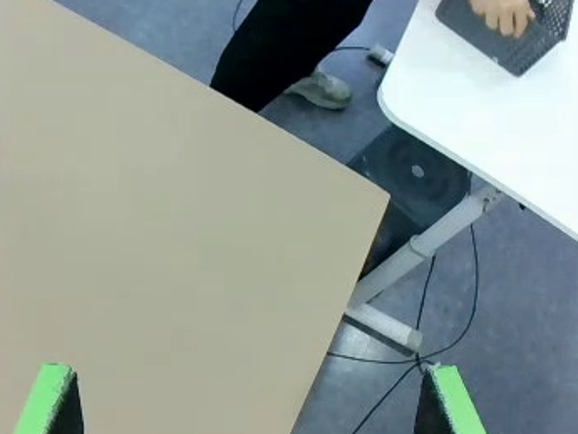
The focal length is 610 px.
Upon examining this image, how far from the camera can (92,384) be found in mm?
606

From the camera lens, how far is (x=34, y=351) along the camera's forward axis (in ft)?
1.965

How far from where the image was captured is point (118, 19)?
6.295 feet

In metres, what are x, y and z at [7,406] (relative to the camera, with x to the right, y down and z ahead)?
(-0.291, 0.200, 0.565)

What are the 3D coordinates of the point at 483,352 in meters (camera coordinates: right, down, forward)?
(0.611, 0.425, 1.811)

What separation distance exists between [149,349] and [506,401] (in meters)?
1.468

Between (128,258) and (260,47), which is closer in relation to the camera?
(128,258)

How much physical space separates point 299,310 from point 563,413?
1522 mm

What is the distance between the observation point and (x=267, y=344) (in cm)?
69.1

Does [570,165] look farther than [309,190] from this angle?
Yes

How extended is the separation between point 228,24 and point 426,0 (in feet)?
3.715

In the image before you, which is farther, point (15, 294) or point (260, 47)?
point (260, 47)

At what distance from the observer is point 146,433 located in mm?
604

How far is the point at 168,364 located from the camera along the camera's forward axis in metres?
0.643

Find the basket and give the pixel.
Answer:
[540, 7]

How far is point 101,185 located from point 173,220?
0.320ft

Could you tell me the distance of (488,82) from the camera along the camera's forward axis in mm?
1023

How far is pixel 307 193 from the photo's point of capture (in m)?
0.795
